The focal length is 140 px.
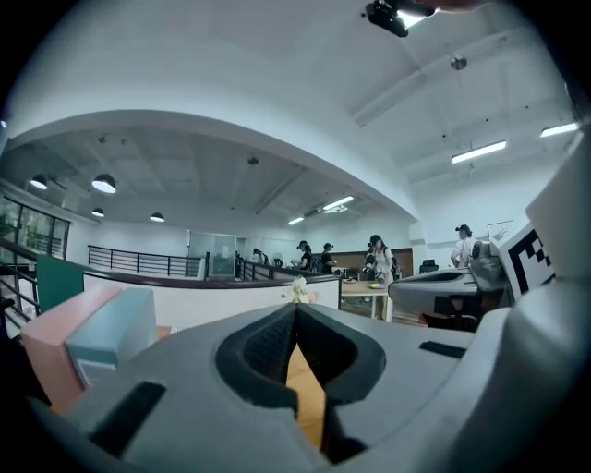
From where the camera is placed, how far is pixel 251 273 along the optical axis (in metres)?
3.931

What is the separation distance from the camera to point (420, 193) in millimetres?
3086

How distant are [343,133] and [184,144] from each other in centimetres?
342.2

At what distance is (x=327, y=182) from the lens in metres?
4.065

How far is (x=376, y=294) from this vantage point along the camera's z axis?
1.515m

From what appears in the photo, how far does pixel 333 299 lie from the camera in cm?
108.2

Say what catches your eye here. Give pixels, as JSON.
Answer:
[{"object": "pink box", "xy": [60, 337]}]

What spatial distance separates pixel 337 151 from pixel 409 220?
311.9 cm

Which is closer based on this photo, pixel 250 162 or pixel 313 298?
pixel 313 298

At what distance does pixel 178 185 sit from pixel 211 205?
5.619 ft

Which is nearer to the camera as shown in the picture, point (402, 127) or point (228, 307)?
point (228, 307)

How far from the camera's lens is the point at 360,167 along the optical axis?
67.50 inches

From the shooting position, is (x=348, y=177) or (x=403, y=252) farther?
(x=403, y=252)

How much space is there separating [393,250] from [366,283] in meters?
2.560

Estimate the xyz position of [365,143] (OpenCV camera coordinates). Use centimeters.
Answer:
(119.3, -154.3, 196.7)

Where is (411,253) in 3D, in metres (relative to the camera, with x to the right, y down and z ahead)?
(3.367, 0.553, 3.317)

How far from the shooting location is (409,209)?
2.676m

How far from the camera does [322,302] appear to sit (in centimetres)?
102.1
